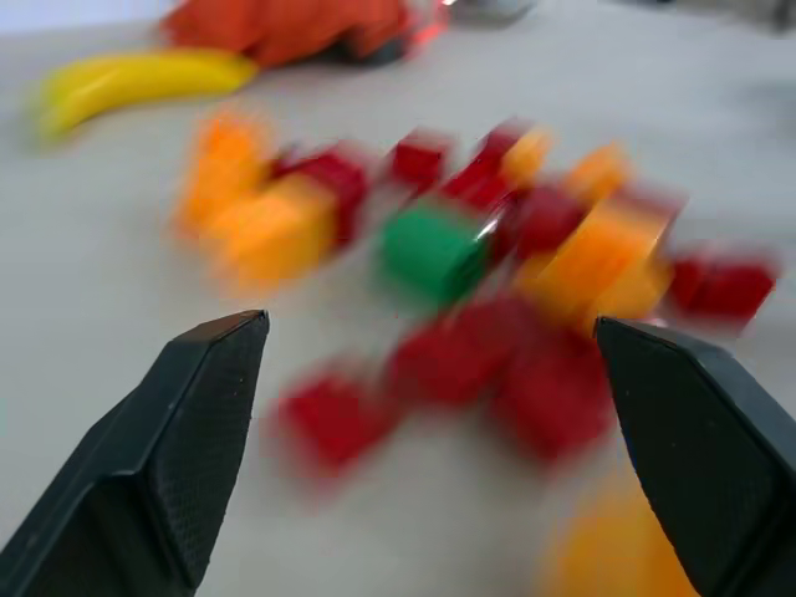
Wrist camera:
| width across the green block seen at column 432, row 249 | 0.05 m. |
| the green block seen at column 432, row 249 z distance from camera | 0.19 m. |
